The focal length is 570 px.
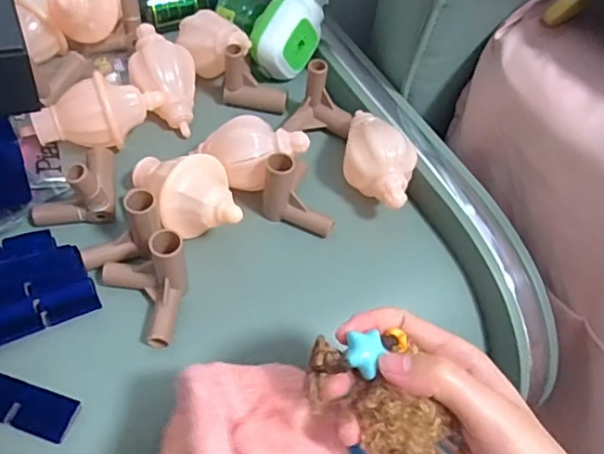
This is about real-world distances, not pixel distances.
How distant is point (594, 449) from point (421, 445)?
0.24 m

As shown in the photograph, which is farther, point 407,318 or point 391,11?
point 391,11

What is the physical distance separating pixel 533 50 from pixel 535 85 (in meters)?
0.03

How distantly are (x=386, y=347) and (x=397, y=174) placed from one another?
6.62 inches

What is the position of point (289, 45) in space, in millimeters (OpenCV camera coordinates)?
(-10, -146, 462)

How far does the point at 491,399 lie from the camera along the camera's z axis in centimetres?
23.6

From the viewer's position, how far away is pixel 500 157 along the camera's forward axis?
0.44 metres

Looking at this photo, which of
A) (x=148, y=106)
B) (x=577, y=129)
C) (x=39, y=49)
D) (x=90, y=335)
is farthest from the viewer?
(x=39, y=49)

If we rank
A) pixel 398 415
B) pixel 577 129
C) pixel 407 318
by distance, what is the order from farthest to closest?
pixel 577 129 > pixel 407 318 > pixel 398 415

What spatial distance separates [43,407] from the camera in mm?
305

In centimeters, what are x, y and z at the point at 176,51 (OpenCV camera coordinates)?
(-9.5, -13.3, 43.3)

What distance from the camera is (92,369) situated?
321 mm

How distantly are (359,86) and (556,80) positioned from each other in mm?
150

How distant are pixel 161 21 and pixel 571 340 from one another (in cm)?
42.4

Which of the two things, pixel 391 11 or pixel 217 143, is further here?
pixel 391 11

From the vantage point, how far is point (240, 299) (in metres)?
0.38

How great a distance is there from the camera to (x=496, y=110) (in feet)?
1.40

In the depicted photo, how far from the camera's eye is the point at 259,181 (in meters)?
0.38

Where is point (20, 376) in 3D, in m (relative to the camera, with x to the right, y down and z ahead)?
(-0.159, 0.084, 0.315)

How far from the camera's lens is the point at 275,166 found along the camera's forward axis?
373mm

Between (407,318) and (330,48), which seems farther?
(330,48)

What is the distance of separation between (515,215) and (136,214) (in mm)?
283

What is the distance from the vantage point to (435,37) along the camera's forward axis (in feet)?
1.41
